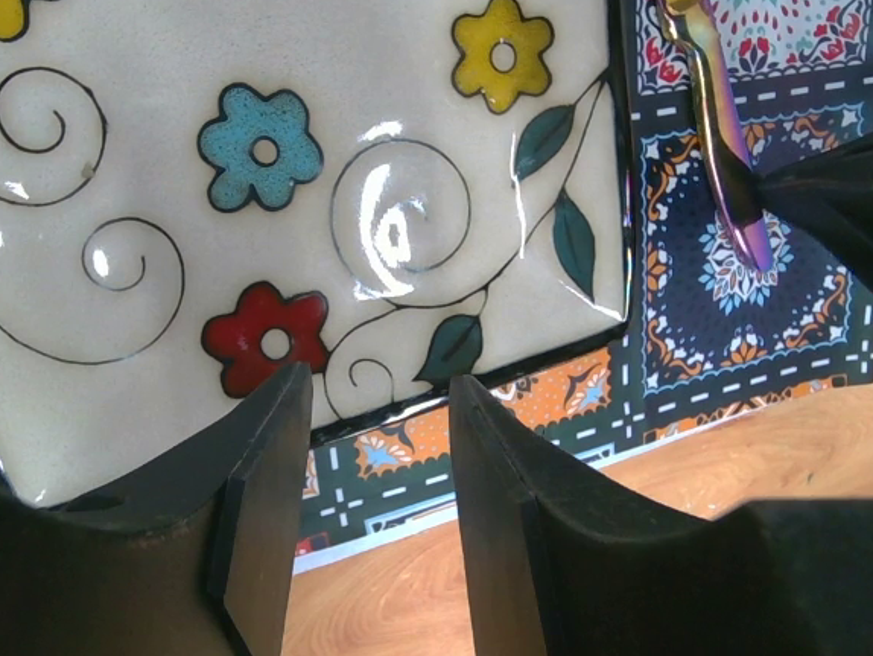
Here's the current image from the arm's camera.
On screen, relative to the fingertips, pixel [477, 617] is lower.
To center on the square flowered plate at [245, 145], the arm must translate left.
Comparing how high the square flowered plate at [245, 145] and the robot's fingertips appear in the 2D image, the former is higher.
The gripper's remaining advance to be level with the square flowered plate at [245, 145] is 0.071 metres.
